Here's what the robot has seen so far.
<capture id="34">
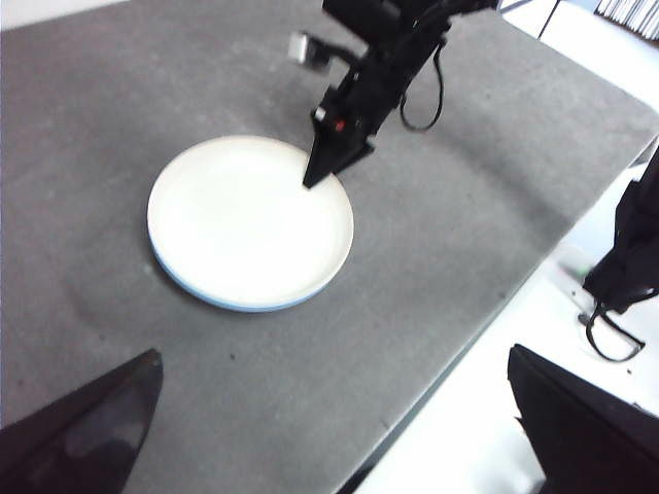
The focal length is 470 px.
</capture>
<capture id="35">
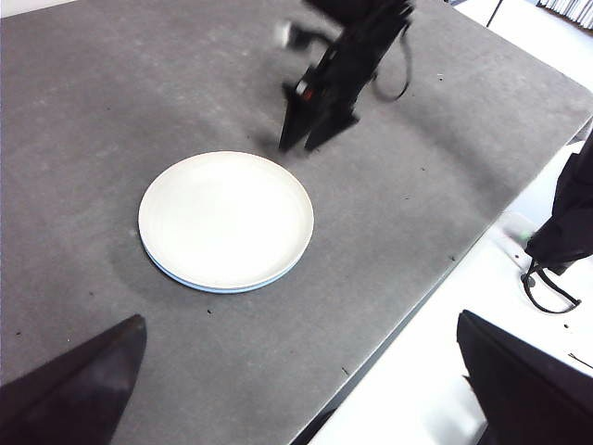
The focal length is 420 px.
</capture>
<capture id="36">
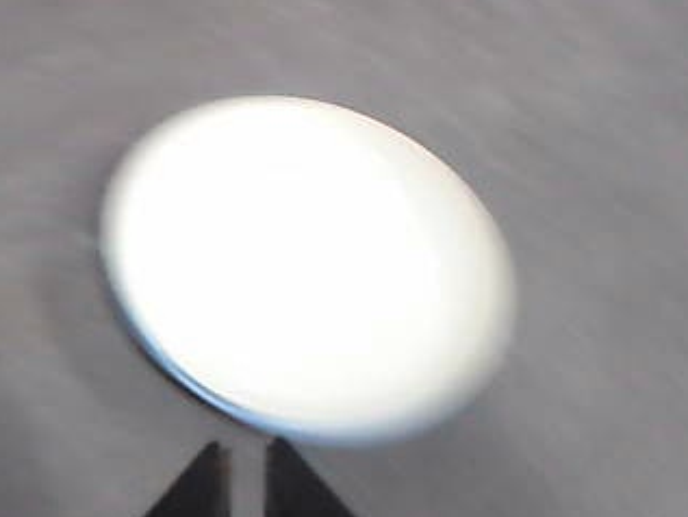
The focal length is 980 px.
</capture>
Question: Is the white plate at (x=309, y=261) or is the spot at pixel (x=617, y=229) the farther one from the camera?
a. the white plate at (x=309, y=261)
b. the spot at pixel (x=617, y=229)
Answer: b.

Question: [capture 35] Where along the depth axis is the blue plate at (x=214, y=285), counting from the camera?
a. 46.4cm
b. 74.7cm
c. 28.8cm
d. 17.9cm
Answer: a.

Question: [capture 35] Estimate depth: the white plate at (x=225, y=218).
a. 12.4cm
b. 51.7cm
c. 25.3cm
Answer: b.

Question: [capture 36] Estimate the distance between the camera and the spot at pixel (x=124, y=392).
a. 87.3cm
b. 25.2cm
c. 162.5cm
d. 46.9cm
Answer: d.

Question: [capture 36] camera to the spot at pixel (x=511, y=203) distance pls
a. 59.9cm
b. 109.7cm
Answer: a.

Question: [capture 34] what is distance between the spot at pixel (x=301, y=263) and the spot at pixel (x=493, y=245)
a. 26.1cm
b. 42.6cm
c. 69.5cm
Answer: a.

